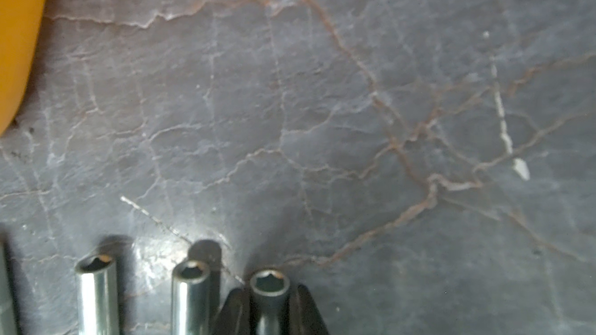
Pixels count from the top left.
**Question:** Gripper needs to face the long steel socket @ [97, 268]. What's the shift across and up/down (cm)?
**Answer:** Left by 5.6 cm, up by 0.7 cm.

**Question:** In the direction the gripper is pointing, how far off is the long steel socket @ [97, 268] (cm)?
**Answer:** 0.5 cm.

